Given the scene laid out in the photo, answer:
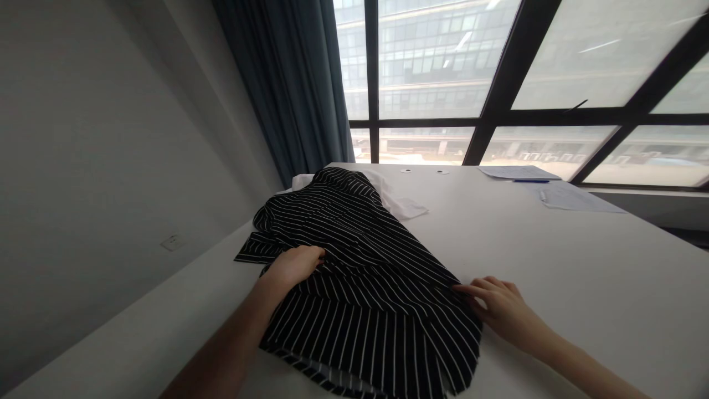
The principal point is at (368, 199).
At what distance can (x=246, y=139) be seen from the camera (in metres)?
1.291

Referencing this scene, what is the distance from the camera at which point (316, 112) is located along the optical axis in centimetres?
125.4

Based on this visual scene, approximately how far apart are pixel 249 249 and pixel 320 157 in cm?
120.3

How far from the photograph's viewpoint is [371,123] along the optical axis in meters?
1.365

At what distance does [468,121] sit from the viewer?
4.084ft

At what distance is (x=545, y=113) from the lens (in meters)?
1.263

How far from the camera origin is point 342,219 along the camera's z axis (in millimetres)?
436

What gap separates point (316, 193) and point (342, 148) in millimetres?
943

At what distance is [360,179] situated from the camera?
1.758ft

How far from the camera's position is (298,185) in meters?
0.610

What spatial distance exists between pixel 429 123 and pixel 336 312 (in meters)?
1.641

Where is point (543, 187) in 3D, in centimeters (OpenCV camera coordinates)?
(75.8, -6.9, 75.1)

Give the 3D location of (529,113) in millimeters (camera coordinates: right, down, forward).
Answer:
(1156, -819, 1239)

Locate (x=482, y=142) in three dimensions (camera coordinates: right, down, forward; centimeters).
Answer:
(86.4, -57.1, 131.3)

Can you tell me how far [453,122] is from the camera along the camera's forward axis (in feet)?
4.279

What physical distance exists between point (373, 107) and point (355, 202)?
1.219m
